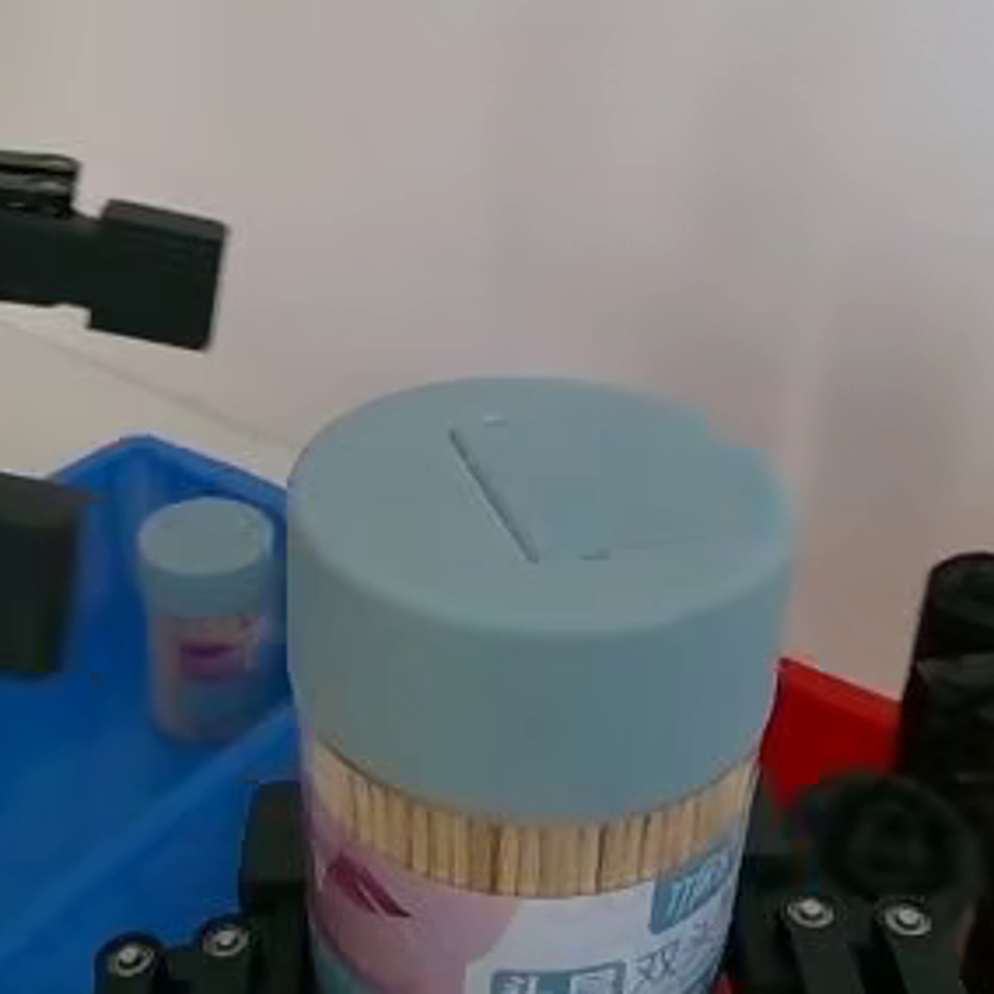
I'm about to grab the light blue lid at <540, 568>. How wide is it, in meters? approximately 0.042 meters
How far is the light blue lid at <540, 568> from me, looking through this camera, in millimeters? approximately 110 millimeters
